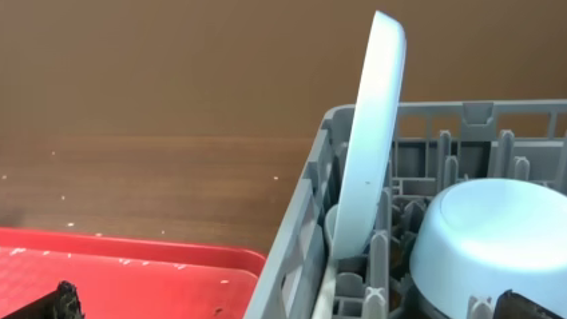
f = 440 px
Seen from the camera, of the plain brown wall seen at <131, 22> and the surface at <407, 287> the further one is the plain brown wall seen at <131, 22>.
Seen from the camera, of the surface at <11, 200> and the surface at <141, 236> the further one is the surface at <11, 200>.
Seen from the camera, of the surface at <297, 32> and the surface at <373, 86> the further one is the surface at <297, 32>.
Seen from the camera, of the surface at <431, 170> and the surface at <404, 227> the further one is the surface at <431, 170>.
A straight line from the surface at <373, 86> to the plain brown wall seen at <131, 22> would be 54.2 centimeters long.
